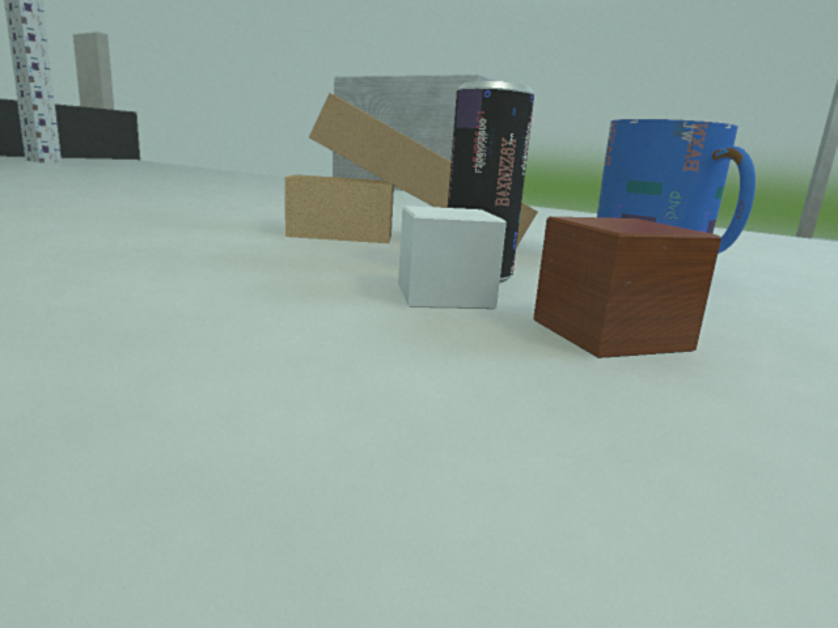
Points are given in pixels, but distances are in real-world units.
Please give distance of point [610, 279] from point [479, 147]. 16 cm
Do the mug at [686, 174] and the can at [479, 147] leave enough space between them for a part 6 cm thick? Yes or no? Yes
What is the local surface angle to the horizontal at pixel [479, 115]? 90°
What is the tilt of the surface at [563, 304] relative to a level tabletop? 90°
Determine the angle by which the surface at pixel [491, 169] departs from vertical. 0°
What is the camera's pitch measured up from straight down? 73°
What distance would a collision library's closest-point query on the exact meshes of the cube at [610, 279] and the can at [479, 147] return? 8 cm
